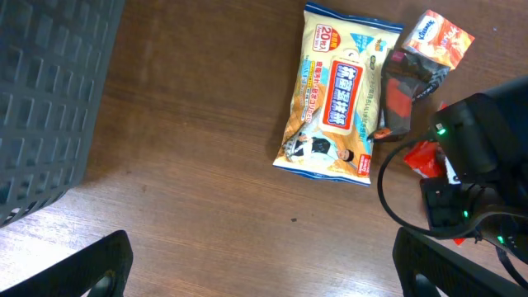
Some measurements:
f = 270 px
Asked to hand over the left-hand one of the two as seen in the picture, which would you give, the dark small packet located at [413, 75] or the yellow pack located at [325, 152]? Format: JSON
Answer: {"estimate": "the yellow pack"}
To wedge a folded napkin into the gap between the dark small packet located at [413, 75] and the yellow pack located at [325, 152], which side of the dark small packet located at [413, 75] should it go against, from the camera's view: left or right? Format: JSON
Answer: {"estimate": "left"}
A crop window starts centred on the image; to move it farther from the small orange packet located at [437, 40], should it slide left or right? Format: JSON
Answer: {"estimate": "left"}
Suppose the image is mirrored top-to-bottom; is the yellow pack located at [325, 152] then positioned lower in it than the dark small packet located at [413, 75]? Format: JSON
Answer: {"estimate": "no"}
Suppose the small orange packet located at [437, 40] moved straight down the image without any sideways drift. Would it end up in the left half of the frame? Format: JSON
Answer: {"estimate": "no"}
